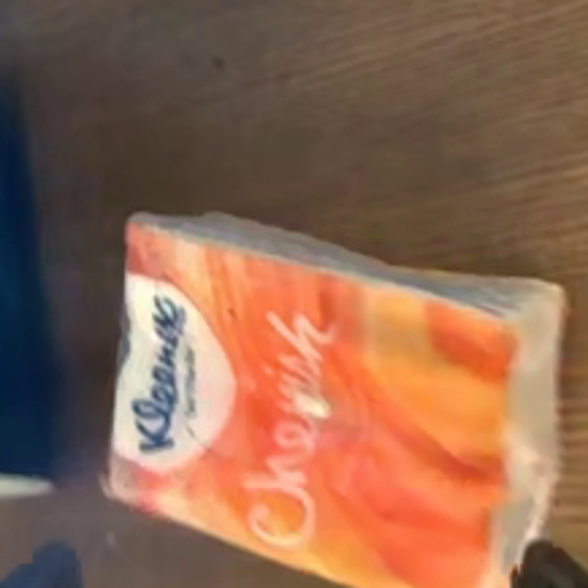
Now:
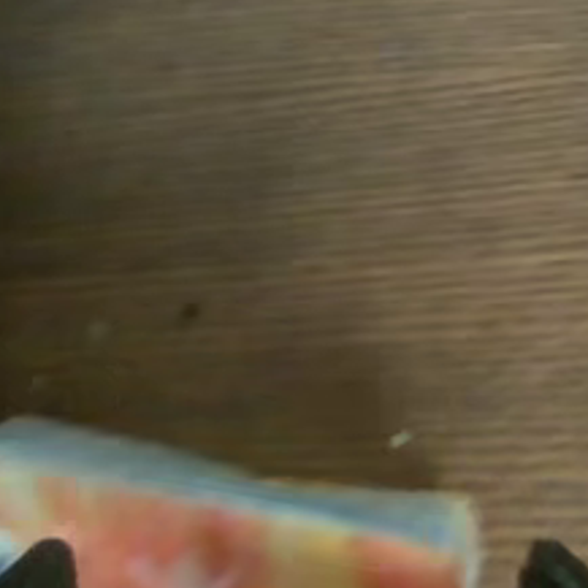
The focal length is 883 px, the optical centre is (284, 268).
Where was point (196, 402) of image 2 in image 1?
hidden
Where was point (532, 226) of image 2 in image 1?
[512, 156]
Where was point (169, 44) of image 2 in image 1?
[215, 44]
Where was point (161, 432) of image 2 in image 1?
hidden
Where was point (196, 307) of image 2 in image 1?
hidden
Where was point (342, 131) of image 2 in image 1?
[352, 96]
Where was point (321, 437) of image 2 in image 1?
hidden
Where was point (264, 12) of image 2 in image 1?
[282, 2]
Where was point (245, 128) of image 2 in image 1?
[278, 106]
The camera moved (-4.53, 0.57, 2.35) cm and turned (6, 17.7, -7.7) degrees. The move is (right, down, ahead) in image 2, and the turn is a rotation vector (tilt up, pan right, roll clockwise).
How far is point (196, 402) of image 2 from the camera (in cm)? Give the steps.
In image 1: hidden, so can't triangulate
Depth ≈ 14.0 cm
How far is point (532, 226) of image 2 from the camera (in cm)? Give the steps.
In image 1: (512, 156)
Lens distortion: small
With the camera's turn undone = (512, 156) rotated by (-6, -17.7, 7.7) degrees = (241, 264)
Disparity in x = 241 - 532 = -291 px
Pixels from centre = 241 - 284 = -43 px
Depth = (focal length · move right - pixels from centre · move ahead) / disparity = (883 · (-4.53) - (-43) · 2.35) / (-291) = (-3999.99 - (-101.05)) / (-291) = -3898.94 / (-291) = 13.4 cm
